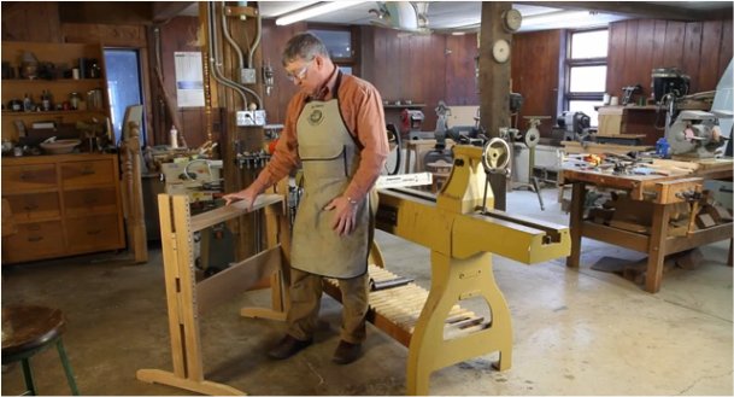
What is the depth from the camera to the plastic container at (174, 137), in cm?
544.7
